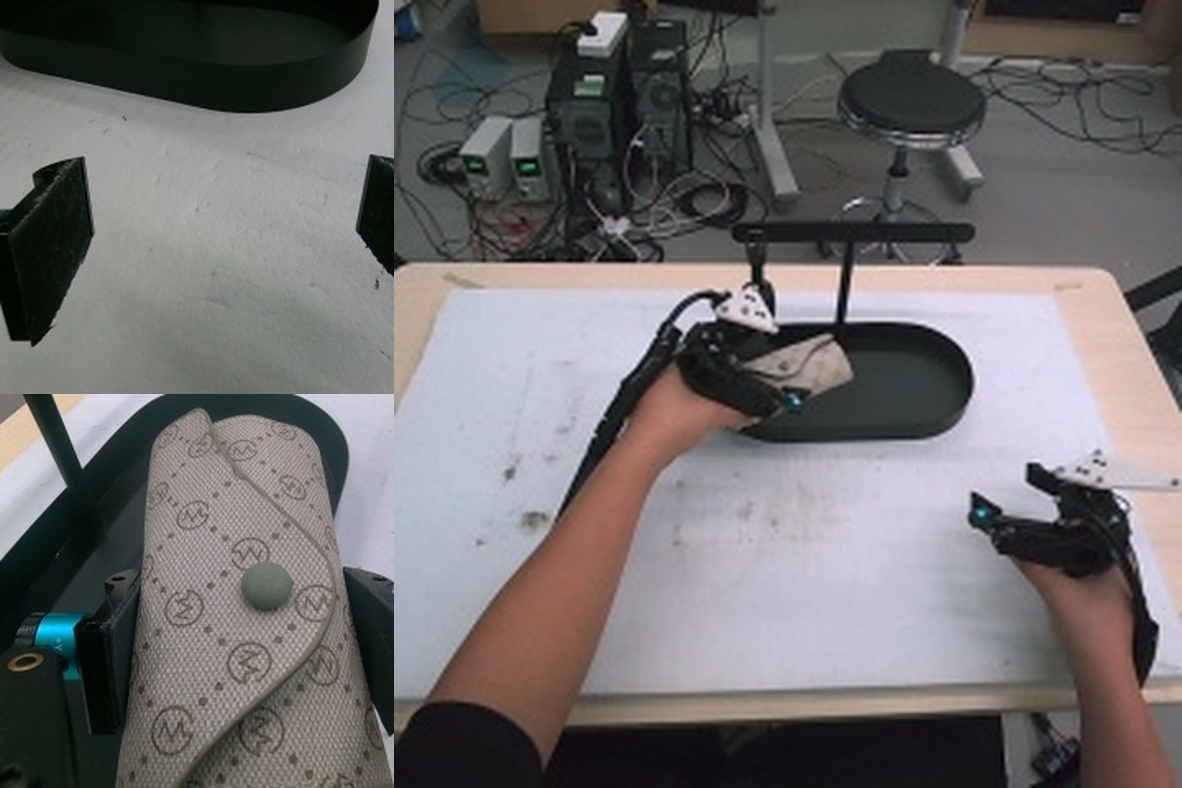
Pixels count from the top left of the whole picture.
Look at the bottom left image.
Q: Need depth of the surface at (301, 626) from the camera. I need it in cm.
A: 7.2 cm or so.
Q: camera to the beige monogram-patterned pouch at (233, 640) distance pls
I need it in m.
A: Maybe 0.072 m.
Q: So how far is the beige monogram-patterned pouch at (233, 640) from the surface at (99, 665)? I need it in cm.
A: Around 2.8 cm.
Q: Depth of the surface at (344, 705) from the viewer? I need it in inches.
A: 2.7 in from the camera.
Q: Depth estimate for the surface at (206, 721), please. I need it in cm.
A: The depth is 6.6 cm.
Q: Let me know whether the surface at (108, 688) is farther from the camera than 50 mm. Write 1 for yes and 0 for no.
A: 1
